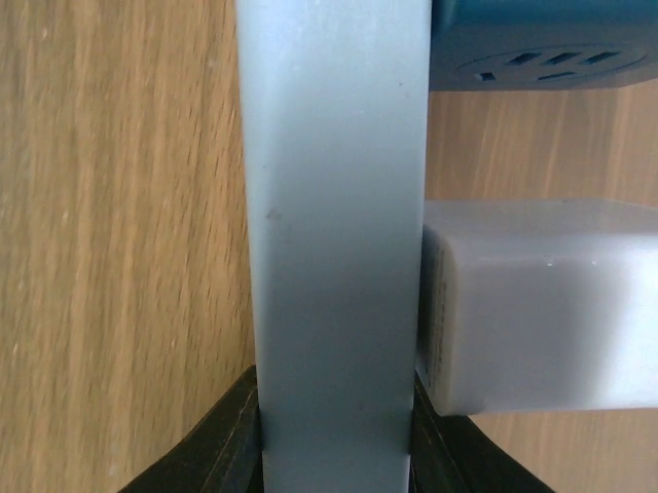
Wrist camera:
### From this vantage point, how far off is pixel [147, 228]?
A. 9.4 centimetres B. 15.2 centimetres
A

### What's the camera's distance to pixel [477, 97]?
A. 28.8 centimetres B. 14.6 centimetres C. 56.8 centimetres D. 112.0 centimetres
B

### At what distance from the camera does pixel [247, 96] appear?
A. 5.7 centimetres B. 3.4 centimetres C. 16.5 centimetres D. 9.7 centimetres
A

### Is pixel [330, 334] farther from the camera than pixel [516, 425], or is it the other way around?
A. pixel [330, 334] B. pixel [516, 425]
B

